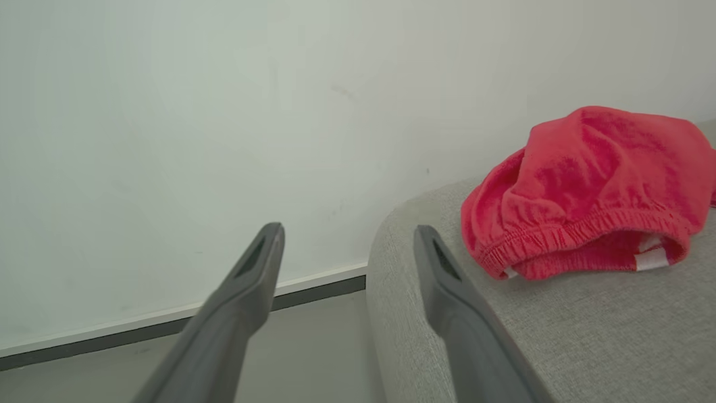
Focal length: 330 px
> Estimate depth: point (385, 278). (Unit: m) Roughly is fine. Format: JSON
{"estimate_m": 0.34}
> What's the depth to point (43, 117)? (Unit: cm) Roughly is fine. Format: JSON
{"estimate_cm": 51}
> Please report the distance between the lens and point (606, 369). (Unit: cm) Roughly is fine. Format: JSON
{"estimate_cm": 17}
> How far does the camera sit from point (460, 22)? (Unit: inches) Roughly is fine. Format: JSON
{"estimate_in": 21}
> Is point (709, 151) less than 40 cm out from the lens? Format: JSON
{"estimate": true}
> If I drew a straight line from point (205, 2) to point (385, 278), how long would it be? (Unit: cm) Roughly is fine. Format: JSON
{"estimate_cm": 47}
